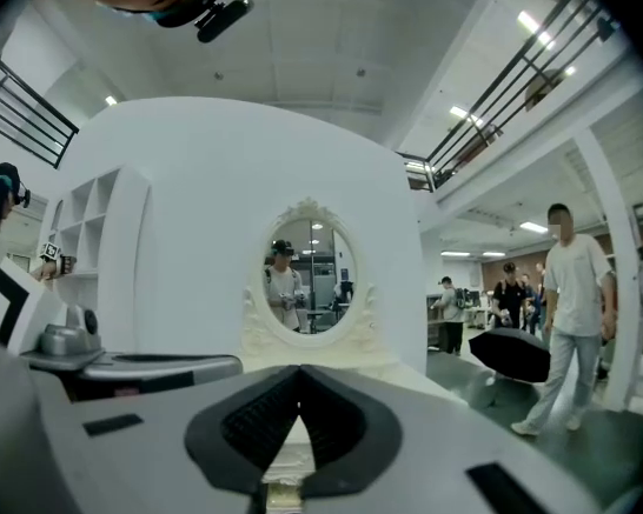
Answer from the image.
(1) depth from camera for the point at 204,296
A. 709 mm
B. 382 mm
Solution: A.
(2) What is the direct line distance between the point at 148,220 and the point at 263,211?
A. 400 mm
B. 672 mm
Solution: B.
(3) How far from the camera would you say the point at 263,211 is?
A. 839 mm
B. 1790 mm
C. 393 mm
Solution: A.
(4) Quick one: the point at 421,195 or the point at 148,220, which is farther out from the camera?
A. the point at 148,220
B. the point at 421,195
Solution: B.
